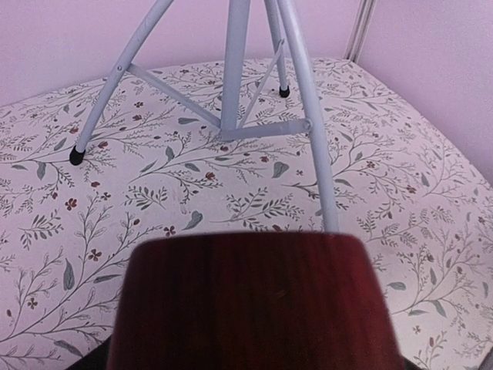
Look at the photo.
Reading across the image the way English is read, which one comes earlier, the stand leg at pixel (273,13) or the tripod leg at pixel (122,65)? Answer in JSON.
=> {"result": "the tripod leg"}
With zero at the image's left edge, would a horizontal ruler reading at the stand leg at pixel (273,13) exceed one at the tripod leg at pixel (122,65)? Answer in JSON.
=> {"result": "yes"}
